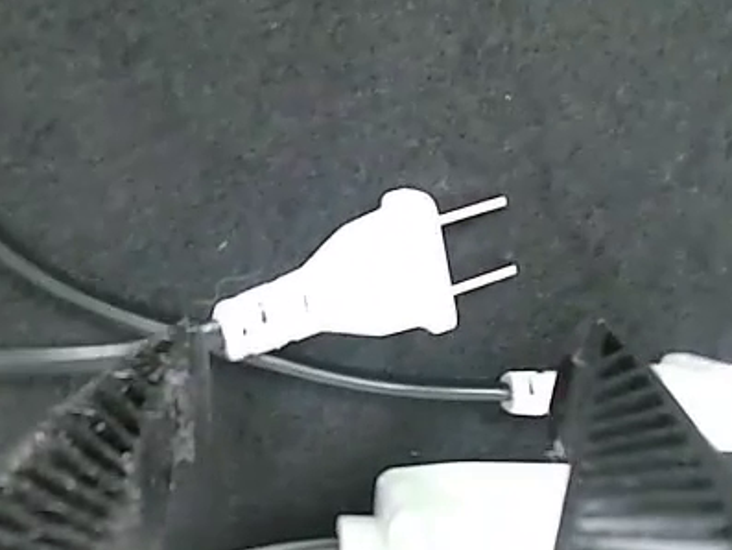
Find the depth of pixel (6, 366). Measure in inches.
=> about 5.4 inches
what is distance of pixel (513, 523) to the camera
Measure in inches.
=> about 6.1 inches
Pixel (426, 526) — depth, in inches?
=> about 6.0 inches
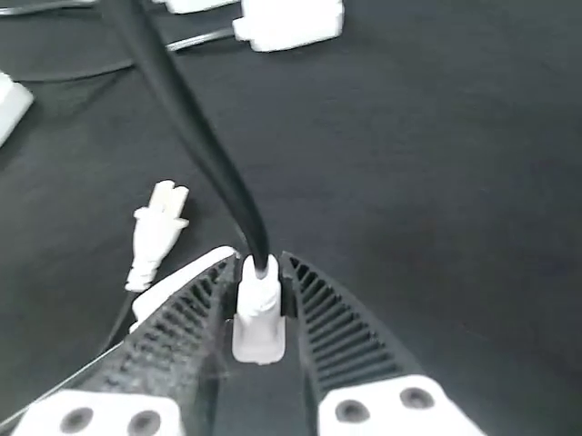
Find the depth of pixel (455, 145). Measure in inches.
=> about 8.2 inches
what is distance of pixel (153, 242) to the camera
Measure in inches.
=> about 7.7 inches
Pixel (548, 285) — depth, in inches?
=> about 7.3 inches
